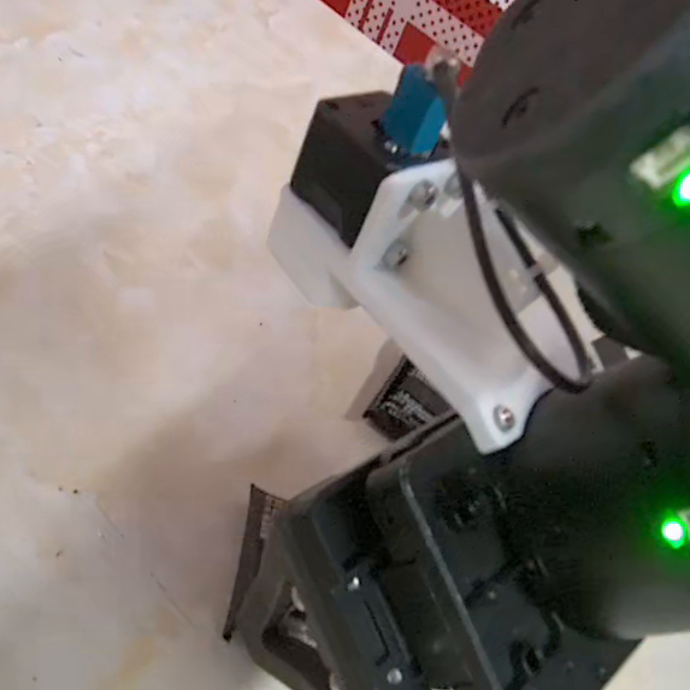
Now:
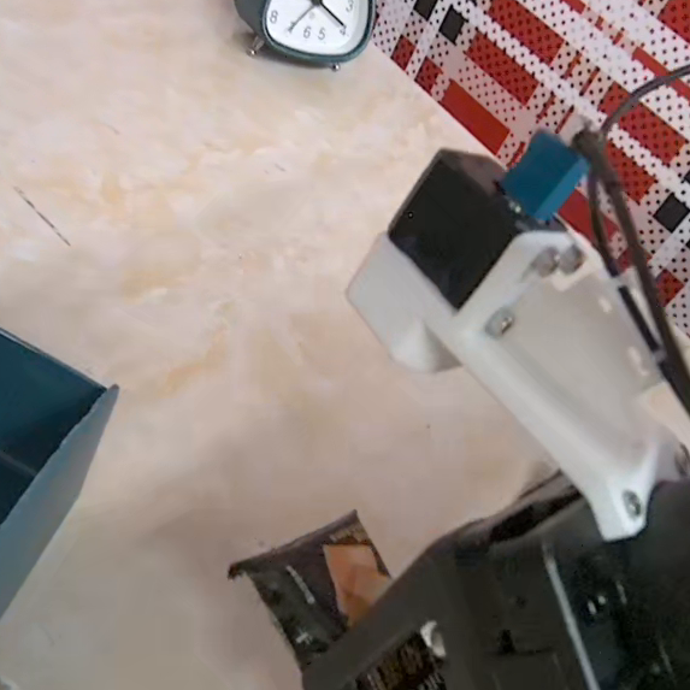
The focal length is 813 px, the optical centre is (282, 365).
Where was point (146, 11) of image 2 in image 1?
out of view
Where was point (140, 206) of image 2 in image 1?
out of view
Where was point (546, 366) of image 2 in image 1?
moved
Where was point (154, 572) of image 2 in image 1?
out of view
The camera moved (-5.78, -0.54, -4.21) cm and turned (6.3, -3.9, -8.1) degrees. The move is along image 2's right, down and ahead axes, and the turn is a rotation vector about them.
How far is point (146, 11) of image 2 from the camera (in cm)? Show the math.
Match in image 1: out of view, so can't triangulate
Depth ≈ 54.9 cm
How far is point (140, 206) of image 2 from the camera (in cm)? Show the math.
Match in image 1: out of view, so can't triangulate
Depth ≈ 42.7 cm
